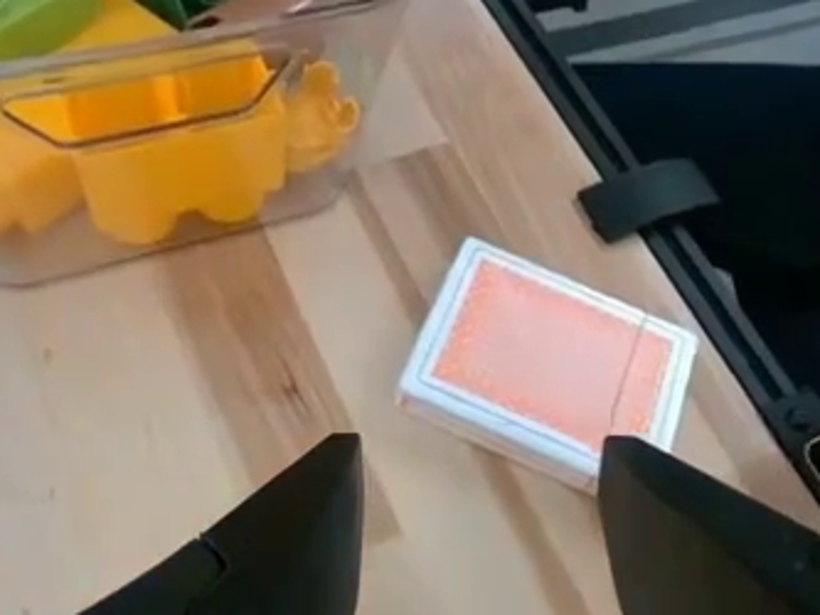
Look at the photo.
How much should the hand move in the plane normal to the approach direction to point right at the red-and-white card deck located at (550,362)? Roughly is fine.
right 3 centimetres, then down 5 centimetres

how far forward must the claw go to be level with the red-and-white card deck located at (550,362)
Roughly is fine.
roughly 16 centimetres

